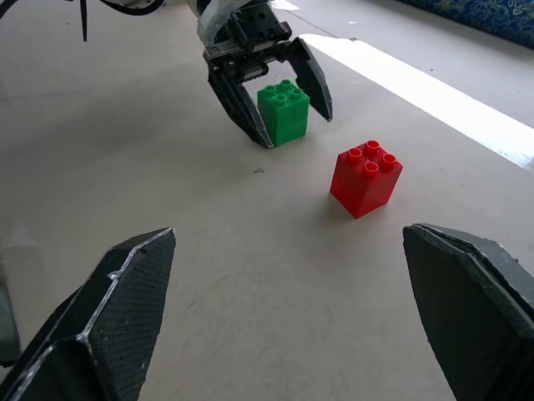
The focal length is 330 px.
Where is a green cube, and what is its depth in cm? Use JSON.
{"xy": [284, 110], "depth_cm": 24.4}
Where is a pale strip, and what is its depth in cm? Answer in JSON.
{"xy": [418, 91], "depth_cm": 31.9}
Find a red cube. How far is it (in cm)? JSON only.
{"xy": [365, 176], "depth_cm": 19.8}
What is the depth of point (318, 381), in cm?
15.9
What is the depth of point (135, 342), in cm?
7.2
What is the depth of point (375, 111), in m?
0.296
